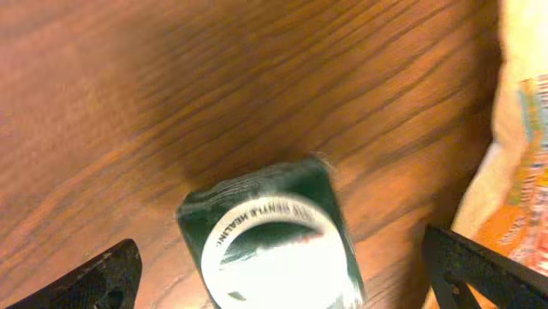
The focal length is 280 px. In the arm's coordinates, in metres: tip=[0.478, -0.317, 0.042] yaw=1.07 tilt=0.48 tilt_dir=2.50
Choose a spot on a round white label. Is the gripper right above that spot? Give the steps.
Round white label: at (274, 249)
Spot straight below the gripper: (269, 247)
Offset right in the picture ~ 0.003 m
Offset up in the picture ~ -0.001 m
Picture right, in the arm's axes = (cos(yaw), sin(yaw)) = (cos(1.07), sin(1.07)) = (0.480, 0.877)
Picture up, in the arm's axes = (-sin(yaw), cos(yaw)) = (-0.877, 0.480)
Move = offset right * picture right + offset up * picture up = 0.003 * (0.480, 0.877) + (-0.001) * (-0.877, 0.480) = (0.002, 0.002) m
Goal = tip + move = (0.478, -0.317) + (0.002, 0.002) = (0.480, -0.315) m
Distance to move = sqrt(0.002**2 + 0.002**2) = 0.003 m
Lined up (within 0.02 m)? 0.003 < 0.02, so yes
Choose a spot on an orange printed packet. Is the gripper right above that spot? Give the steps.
Orange printed packet: at (518, 172)
Spot straight below the gripper: (269, 247)
Offset right in the picture ~ 0.121 m
Offset up in the picture ~ 0.029 m
Picture right, in the arm's axes = (cos(yaw), sin(yaw)) = (cos(1.07), sin(1.07)) = (0.480, 0.877)
Picture up, in the arm's axes = (-sin(yaw), cos(yaw)) = (-0.877, 0.480)
Move = offset right * picture right + offset up * picture up = 0.121 * (0.480, 0.877) + 0.029 * (-0.877, 0.480) = (0.033, 0.120) m
Goal = tip + move = (0.478, -0.317) + (0.033, 0.120) = (0.511, -0.197) m
Distance to move = sqrt(0.033**2 + 0.120**2) = 0.124 m
Lined up (within 0.02 m)? 0.124 >= 0.02, so no
